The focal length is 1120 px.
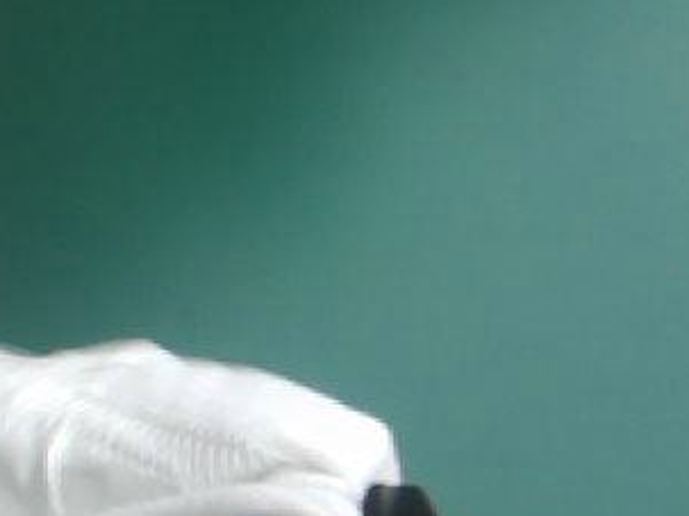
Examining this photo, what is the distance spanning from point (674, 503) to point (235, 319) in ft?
0.576

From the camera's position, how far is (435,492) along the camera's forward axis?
0.403 m

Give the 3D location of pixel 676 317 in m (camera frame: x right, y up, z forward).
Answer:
(0.132, -0.024, 0.448)

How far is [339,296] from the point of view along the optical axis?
437 mm

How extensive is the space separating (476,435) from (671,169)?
0.502 ft

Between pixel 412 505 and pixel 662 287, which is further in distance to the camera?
pixel 662 287

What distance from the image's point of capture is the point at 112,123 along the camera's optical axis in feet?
1.523

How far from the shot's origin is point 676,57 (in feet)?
1.675

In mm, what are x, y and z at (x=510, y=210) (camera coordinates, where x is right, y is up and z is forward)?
(69, 20, 464)

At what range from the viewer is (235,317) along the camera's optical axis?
1.406 ft

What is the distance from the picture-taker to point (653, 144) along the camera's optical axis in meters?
0.487

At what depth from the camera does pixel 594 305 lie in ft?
1.466

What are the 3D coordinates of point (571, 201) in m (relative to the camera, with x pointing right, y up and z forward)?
(0.095, 0.024, 0.469)

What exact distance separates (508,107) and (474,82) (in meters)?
0.019

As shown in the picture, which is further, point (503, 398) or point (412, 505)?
point (503, 398)

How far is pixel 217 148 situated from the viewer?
46.4cm

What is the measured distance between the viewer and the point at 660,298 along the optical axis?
1.480ft

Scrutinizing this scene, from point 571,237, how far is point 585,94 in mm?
74

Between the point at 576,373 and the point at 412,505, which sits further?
the point at 576,373

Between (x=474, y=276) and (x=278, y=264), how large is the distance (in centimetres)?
7.8

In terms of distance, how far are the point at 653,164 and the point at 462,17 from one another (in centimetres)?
10.8
